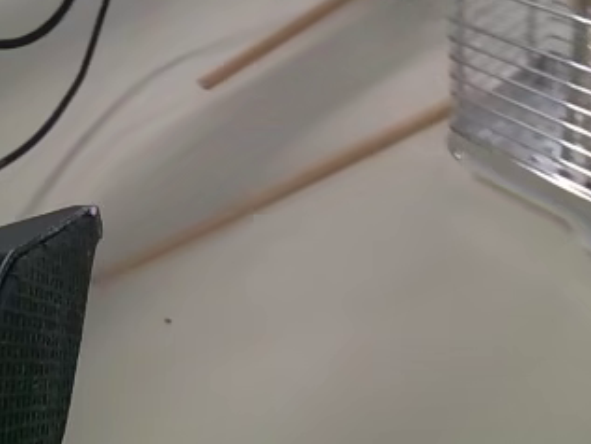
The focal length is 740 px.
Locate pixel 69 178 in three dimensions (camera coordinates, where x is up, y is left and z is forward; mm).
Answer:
(25, 130, 414)

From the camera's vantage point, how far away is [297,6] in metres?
0.510

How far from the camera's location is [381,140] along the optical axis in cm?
40.2

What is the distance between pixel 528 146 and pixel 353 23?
7.20 inches

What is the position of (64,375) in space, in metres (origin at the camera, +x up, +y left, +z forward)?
(-0.018, 0.027, 0.084)

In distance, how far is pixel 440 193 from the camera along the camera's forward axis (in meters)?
0.367

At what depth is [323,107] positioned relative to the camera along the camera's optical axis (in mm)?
430

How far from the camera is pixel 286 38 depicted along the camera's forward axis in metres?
0.484

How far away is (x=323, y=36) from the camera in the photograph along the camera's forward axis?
481 millimetres

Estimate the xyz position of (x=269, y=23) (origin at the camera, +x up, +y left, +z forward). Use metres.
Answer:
(0.136, 0.018, 0.500)

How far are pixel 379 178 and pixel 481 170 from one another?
0.166 ft

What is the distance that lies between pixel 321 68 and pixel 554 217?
0.179 meters

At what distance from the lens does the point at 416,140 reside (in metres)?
0.398

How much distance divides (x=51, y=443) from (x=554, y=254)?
0.287 metres

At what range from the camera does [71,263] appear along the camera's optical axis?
0.297ft

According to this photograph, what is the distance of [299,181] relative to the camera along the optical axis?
388 mm

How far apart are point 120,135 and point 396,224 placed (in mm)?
180

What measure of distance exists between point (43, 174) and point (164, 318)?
0.140m
